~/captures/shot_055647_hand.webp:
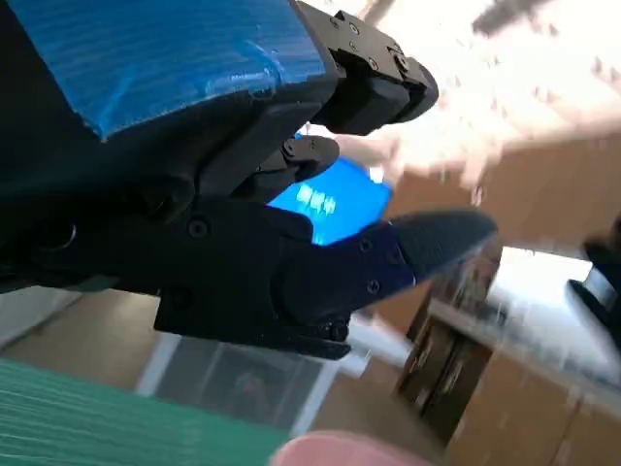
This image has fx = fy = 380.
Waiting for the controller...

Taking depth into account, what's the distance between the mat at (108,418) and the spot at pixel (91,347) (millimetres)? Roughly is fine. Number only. 1379
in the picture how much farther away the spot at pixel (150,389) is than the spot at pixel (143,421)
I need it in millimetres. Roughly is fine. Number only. 754
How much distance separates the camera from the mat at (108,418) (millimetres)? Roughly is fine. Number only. 331
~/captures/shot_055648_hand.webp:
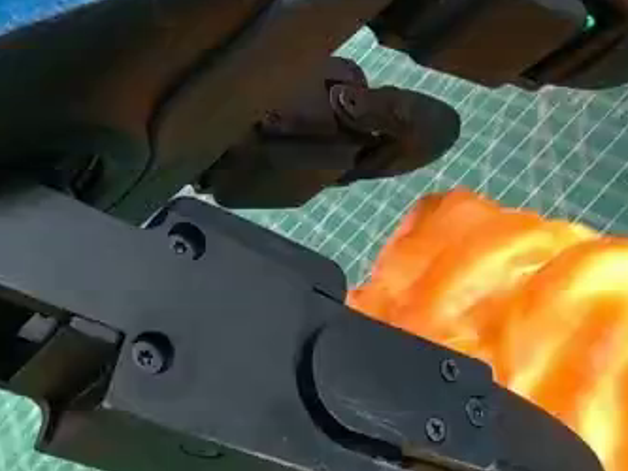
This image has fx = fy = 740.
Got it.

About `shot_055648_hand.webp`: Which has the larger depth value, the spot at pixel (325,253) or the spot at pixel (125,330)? spot at pixel (325,253)
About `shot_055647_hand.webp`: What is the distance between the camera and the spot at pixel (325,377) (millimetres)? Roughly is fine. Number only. 1103
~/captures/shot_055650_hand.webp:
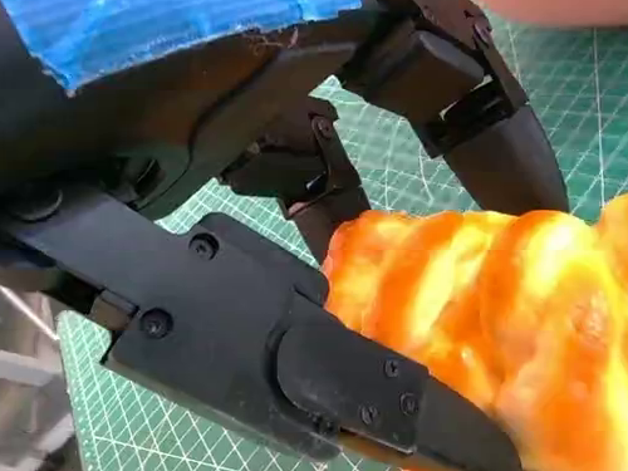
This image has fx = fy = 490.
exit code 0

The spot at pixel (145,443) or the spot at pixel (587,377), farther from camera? spot at pixel (145,443)
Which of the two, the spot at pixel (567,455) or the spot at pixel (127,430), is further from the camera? spot at pixel (127,430)
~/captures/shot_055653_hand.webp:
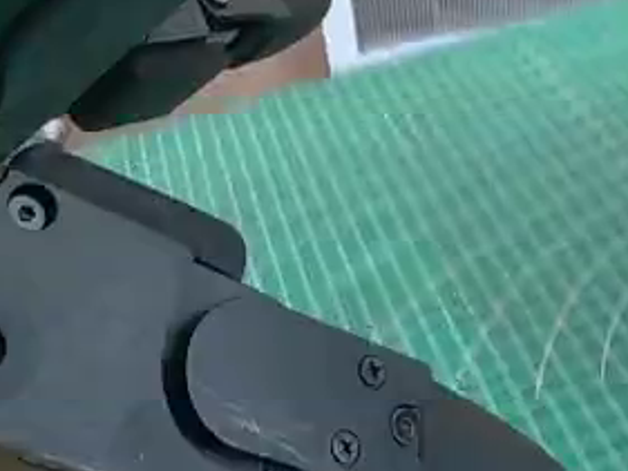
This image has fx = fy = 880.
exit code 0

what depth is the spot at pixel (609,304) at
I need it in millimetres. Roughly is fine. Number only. 347
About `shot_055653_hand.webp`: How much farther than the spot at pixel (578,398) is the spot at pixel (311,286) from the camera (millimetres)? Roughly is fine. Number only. 54
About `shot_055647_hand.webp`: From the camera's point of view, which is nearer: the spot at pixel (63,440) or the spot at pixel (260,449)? spot at pixel (63,440)
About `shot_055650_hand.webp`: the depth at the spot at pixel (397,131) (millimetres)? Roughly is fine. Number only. 255
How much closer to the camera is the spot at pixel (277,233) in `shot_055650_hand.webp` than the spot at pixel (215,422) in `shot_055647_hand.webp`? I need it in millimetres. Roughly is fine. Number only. 138
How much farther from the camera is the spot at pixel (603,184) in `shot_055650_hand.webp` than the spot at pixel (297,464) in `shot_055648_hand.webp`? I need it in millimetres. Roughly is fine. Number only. 88
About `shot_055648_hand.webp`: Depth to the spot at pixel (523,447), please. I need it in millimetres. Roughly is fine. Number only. 93
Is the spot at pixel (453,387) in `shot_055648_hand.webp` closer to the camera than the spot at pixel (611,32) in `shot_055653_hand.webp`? Yes
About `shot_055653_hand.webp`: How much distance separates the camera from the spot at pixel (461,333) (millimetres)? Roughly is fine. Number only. 347
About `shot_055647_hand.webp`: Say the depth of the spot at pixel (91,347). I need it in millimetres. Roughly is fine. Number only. 1494
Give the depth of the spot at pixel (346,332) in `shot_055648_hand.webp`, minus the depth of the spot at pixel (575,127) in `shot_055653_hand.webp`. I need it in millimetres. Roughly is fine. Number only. -339
